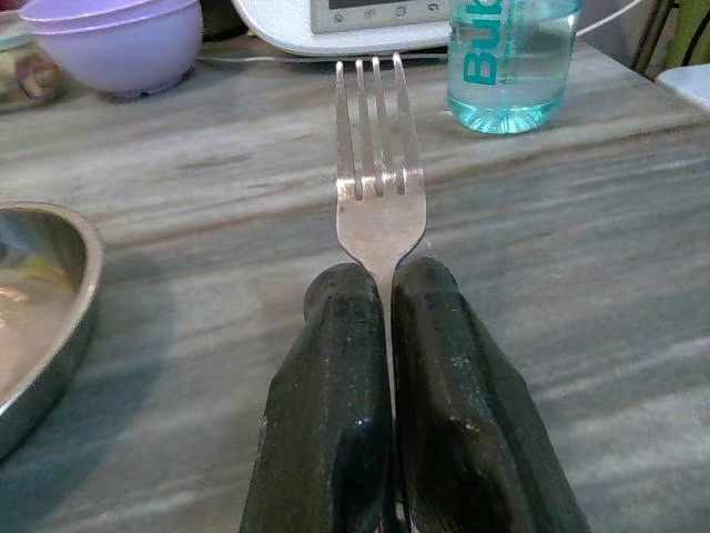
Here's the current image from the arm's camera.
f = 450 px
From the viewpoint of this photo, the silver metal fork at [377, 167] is 133 millimeters away.
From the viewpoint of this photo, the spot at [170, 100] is 368 millimeters away.
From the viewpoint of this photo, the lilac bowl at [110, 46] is 340 millimeters away.
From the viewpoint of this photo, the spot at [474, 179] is 223 millimeters away.
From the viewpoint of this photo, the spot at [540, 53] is 222 millimeters away.
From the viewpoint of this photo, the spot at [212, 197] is 239 millimeters away.
